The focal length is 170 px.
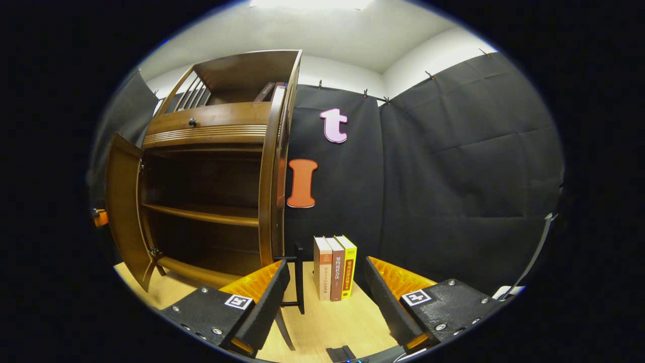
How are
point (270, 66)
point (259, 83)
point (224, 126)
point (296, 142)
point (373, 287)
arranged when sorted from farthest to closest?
point (296, 142), point (259, 83), point (270, 66), point (224, 126), point (373, 287)

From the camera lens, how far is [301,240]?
3.209ft

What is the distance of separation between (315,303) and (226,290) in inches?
24.22

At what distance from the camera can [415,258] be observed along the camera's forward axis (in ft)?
2.50

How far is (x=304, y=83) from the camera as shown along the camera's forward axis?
1090 millimetres

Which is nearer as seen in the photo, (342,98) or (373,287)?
(373,287)

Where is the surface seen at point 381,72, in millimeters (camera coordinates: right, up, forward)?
(923, 2016, 1859)

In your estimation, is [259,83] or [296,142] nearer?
[259,83]

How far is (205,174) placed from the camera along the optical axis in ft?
2.31

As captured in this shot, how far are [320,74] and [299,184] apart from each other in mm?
1705

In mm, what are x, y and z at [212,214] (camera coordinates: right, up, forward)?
(-394, -118, 475)

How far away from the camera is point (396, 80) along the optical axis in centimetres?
156.7

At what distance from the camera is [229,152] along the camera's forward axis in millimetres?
579

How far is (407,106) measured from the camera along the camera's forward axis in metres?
0.93

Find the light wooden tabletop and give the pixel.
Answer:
[347, 317]

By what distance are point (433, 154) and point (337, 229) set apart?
79.5 centimetres

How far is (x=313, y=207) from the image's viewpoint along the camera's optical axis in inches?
39.66

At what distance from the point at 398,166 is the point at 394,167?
0.118 feet
